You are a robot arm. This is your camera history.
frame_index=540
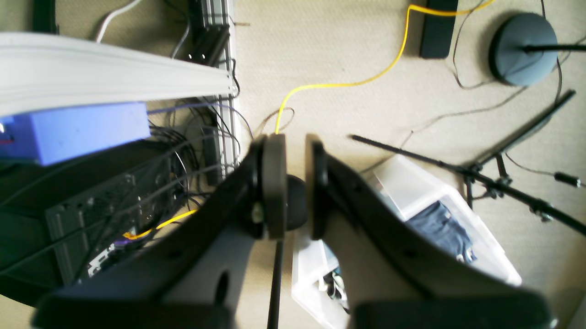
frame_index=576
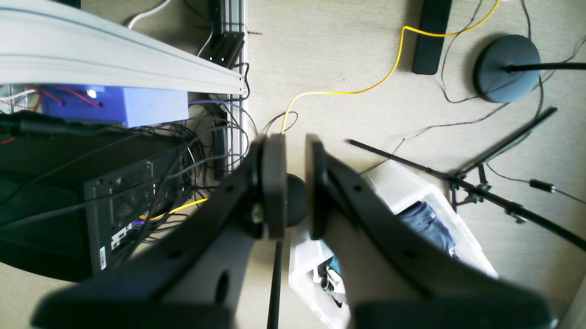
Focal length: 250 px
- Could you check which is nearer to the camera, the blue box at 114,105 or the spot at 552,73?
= blue box at 114,105
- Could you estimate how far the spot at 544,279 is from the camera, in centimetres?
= 110.2
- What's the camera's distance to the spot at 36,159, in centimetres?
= 54.6
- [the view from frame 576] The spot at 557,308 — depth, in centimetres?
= 114.2
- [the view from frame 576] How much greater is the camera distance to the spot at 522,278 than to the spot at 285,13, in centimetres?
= 29.0
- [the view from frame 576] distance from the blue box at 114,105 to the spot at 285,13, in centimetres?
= 72.4
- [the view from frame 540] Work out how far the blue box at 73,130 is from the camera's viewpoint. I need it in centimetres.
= 20.3
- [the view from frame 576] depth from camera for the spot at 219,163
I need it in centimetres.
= 89.7
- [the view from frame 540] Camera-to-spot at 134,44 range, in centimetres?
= 76.8
